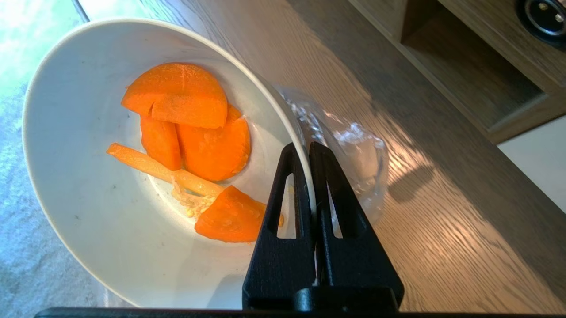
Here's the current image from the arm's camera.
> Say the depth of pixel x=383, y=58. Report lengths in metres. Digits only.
0.542
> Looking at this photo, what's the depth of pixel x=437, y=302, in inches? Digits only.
17.6
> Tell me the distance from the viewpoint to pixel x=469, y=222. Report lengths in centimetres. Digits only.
45.4
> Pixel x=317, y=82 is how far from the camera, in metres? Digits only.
0.574
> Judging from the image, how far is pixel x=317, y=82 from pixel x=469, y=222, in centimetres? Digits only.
36.5
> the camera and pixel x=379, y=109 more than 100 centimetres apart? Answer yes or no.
No
